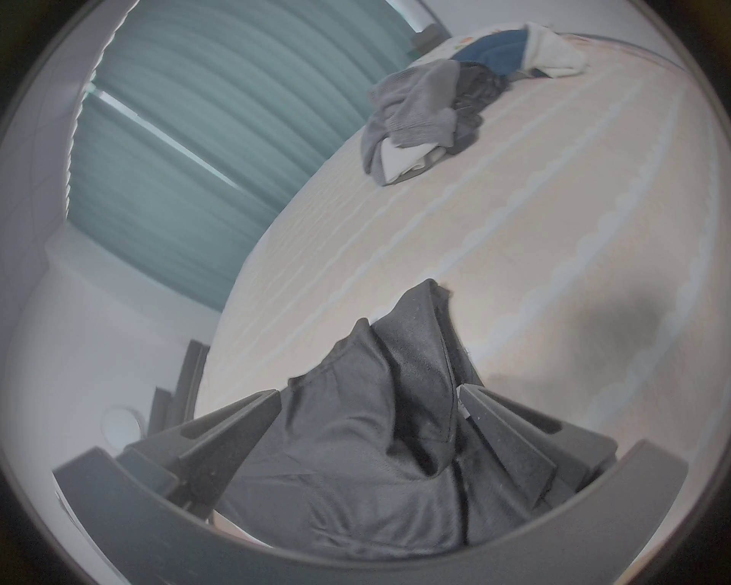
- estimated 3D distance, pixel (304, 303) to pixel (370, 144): 315 mm
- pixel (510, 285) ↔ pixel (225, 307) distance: 1340 mm
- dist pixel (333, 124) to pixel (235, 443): 1611 mm
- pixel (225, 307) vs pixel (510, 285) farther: pixel (225, 307)
